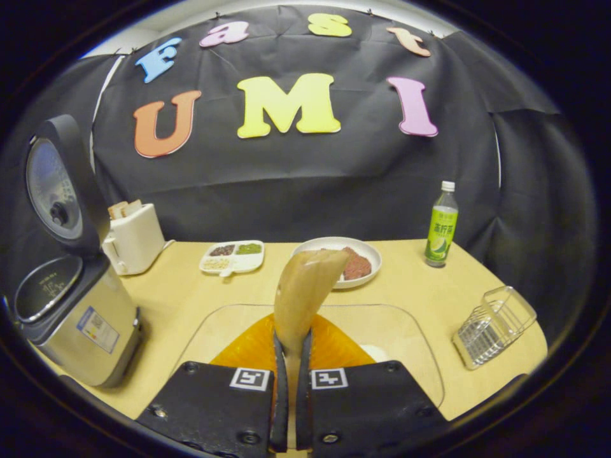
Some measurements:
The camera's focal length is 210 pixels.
Determine whether the point at (x=307, y=366) or the point at (x=440, y=325) is closer to the camera. the point at (x=307, y=366)
Measured from the camera, is the point at (x=395, y=266) farther than the point at (x=257, y=151)? no
The point at (x=242, y=270) or the point at (x=436, y=172), which one's closer? the point at (x=242, y=270)
how far is the point at (x=257, y=151) from the point at (x=381, y=350) in real life 72 cm
